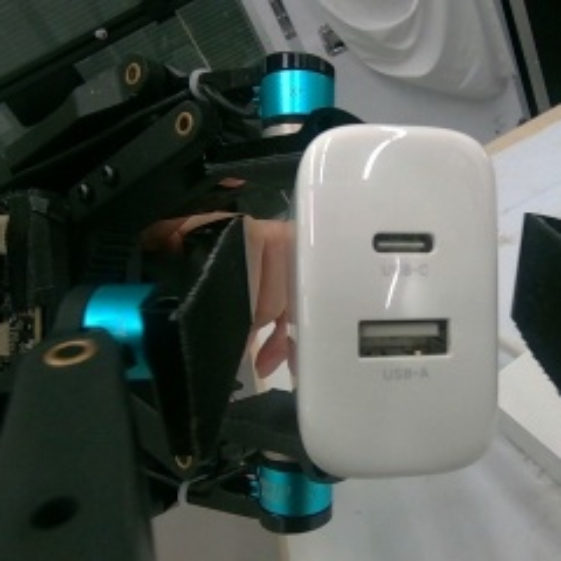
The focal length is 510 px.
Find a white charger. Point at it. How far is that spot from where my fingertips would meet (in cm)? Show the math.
Where the fingertips would meet: pixel (383, 309), depth ≈ 11.2 cm
White charger: pixel (393, 330), depth ≈ 7.5 cm
Forward = object depth - fingertip depth = 7.5 - 11.2 = -3.7 cm
Right of the fingertips ≈ -0.1 cm
Down from the fingertips ≈ 0.1 cm
Total distance = √(forward² + right² + down²) = √((-3.7)² + (-0.1)² + 0.1²) = 3.7 cm
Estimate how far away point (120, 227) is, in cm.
13.5
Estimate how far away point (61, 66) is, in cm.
119.3
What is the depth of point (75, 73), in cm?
120.9
